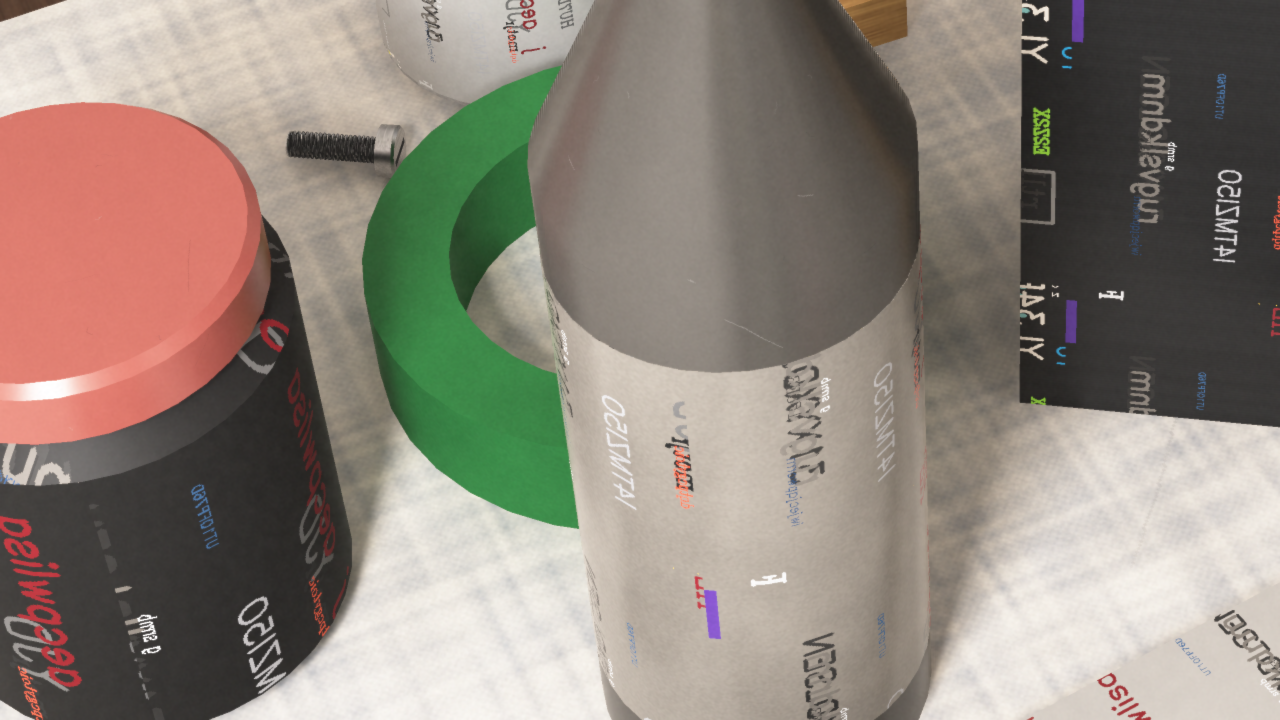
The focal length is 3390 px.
The distance between the lens and pixel (718,708) is 59.0 cm.
Pixel (550,72) sits deeper in the scene than pixel (900,191), by 19.1 cm.
The bolt seen at (352,148) lies at roughly 72.3 cm from the camera.
The bolt seen at (352,148) lies at a distance from pixel (752,593) of about 19.6 cm.
The distance from the camera to pixel (157,581) is 59.4 cm.
The distance separating pixel (718,708) and pixel (550,72) is roughly 17.4 cm.
The actual distance between pixel (900,191) and pixel (482,229) is close to 19.3 cm.
